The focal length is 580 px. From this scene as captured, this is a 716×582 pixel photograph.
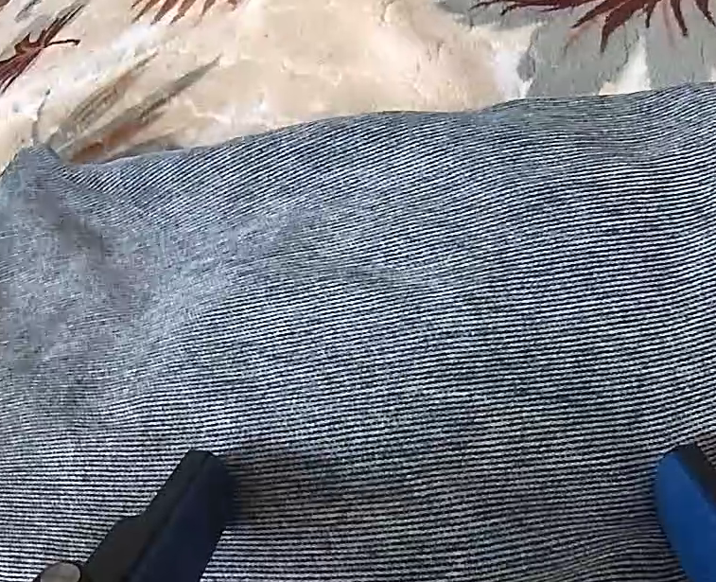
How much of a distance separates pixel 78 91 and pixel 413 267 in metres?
0.232

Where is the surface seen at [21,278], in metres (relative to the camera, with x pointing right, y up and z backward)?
(-0.114, 0.004, -0.173)

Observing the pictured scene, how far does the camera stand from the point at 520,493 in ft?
0.322

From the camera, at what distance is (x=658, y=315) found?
0.354 feet

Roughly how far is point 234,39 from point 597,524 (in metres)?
0.237

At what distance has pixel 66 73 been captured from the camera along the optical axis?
0.936ft

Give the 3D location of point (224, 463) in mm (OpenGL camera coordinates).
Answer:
(-28, -35, -116)

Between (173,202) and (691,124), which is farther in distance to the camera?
(173,202)

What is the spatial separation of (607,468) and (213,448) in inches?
3.14

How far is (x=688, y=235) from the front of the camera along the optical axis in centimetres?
11.4

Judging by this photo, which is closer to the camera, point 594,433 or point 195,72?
point 594,433

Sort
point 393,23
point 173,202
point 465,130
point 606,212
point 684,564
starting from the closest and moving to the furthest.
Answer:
1. point 684,564
2. point 606,212
3. point 465,130
4. point 173,202
5. point 393,23

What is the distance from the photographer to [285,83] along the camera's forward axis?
211 millimetres

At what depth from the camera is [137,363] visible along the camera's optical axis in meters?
0.138

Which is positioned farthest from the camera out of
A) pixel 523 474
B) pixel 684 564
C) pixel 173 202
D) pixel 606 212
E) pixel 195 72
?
pixel 195 72

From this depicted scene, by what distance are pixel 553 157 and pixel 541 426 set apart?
0.066m

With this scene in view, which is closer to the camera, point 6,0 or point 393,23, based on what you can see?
point 393,23

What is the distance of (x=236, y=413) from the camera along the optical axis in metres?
0.122

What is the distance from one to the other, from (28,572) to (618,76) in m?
0.217

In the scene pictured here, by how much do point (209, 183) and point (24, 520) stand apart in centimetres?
10.4

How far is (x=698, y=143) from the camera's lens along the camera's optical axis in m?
0.125

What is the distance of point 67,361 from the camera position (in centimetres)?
14.7

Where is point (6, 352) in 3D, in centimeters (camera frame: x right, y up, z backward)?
(-11.0, -1.8, -15.6)
